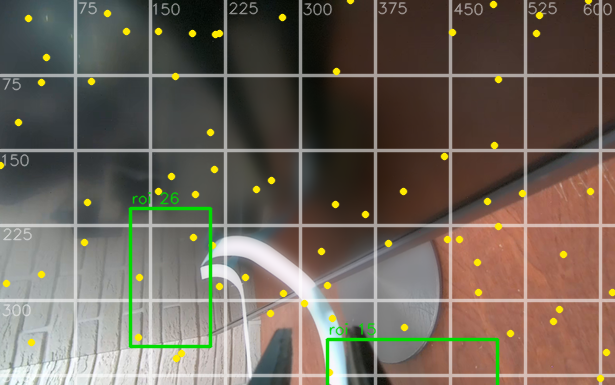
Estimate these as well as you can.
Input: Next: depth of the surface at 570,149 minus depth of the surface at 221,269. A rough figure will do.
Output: approx. -10 cm
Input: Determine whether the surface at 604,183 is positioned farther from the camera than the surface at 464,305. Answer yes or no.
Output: no
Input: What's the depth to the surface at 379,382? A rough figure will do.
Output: approx. 7 cm
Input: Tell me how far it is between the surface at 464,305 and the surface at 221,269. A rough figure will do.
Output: approx. 24 cm
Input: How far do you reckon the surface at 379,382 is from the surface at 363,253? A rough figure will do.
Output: approx. 8 cm
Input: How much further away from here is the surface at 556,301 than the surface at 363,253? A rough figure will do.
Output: approx. 5 cm
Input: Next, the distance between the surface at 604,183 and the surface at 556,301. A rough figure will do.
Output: approx. 9 cm
